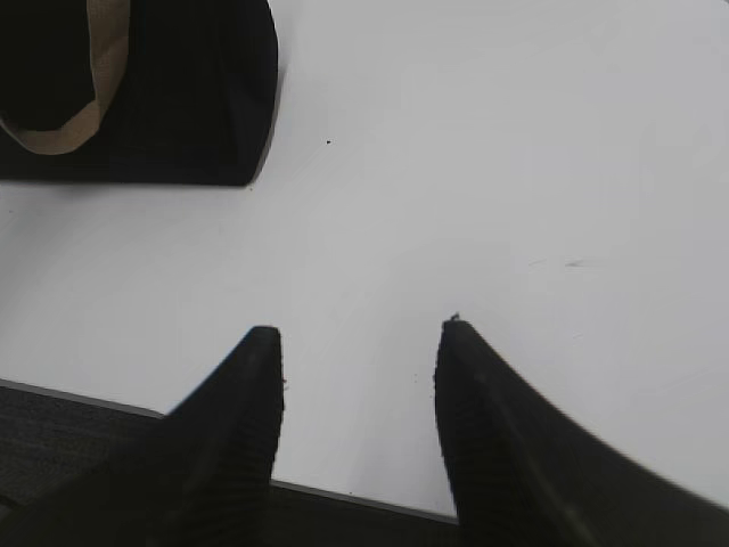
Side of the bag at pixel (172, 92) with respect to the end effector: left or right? left
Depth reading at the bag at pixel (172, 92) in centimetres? 38.7
